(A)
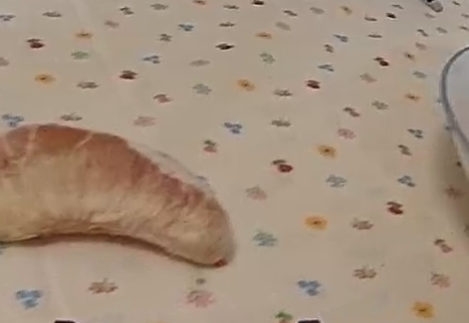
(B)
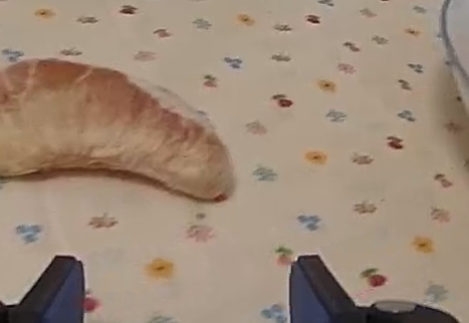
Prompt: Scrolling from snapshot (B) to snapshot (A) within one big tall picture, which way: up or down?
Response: Up

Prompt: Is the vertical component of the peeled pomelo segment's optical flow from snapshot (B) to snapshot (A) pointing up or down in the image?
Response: Down

